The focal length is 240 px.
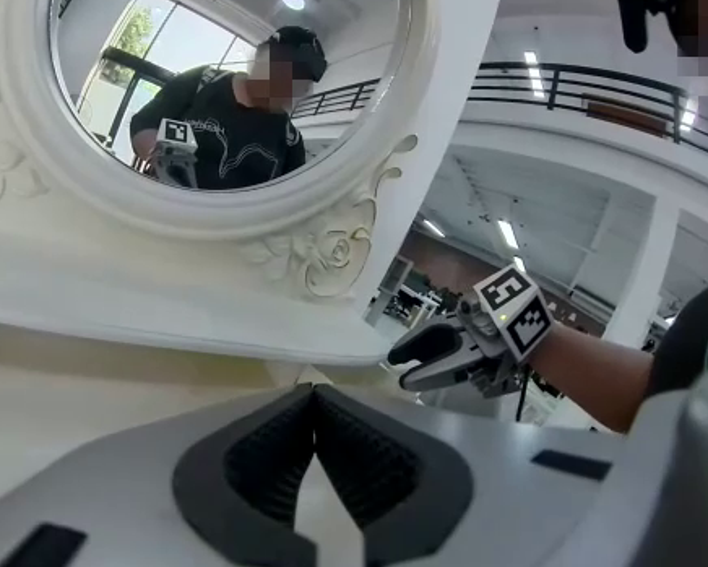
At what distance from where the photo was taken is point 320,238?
344mm

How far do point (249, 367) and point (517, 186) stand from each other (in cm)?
344.3

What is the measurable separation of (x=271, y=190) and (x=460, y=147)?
2.802m

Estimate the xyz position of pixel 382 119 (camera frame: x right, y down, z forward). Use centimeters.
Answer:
(4.8, -23.5, 31.3)

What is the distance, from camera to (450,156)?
109.36 inches

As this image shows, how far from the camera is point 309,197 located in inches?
11.46

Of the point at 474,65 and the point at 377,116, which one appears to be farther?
the point at 474,65

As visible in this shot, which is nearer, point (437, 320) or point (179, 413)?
point (179, 413)

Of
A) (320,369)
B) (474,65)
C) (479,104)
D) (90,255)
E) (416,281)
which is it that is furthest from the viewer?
(416,281)

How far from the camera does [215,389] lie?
24.7cm

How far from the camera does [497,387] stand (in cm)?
29.5

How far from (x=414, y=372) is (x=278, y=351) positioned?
160 millimetres

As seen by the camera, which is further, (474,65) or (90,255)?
(474,65)

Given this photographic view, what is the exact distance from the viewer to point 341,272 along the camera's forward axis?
401mm

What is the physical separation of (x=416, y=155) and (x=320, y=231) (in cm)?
25.0

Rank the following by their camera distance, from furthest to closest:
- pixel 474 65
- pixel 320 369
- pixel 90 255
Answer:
pixel 474 65 > pixel 320 369 > pixel 90 255

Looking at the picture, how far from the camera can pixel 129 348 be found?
20.9cm

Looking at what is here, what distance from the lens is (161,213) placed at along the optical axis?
0.190 metres

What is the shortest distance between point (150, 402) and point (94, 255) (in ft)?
0.534

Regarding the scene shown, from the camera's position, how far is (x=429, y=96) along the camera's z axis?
0.362 metres

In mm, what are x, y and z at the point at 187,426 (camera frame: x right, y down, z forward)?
(-49, 46, 60)

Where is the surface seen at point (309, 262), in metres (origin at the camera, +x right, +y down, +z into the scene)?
(-0.065, -0.031, 0.353)

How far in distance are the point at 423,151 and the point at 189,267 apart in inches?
17.65
